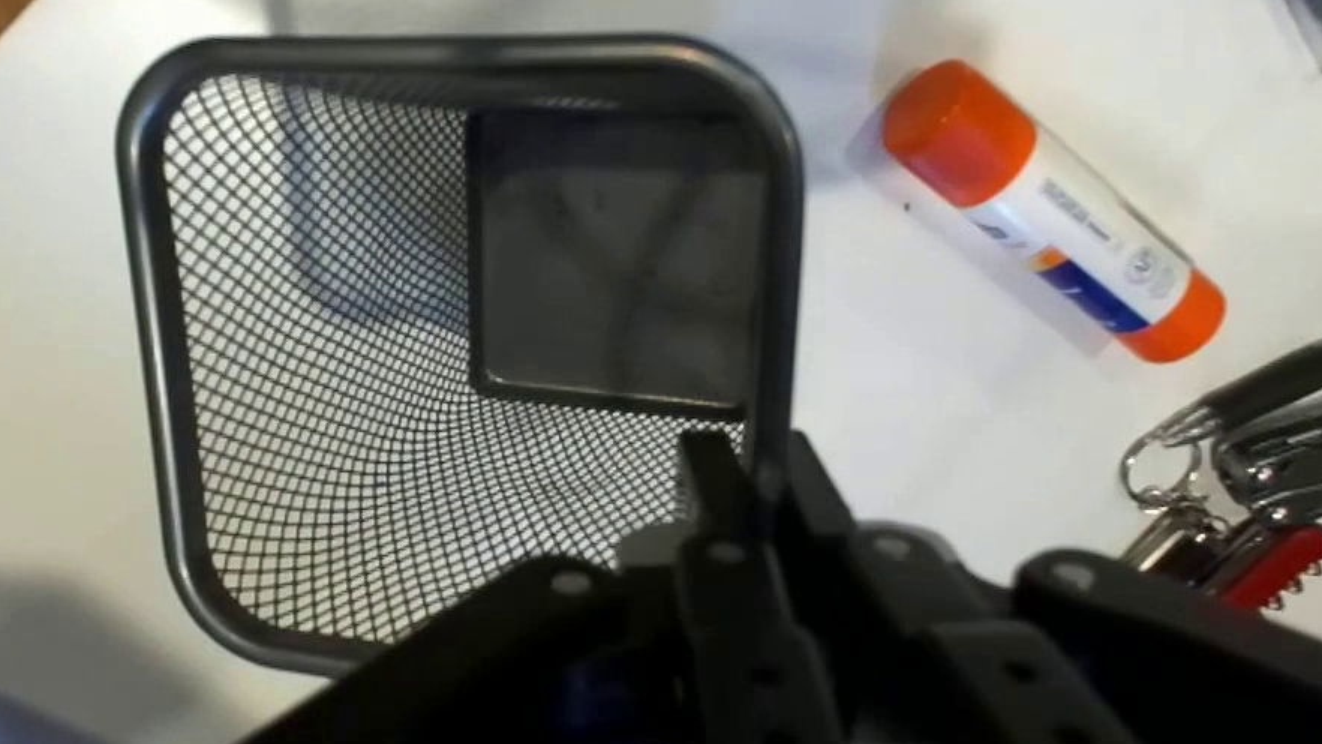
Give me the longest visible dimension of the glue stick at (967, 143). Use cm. 10.6
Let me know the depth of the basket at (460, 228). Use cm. 24.4
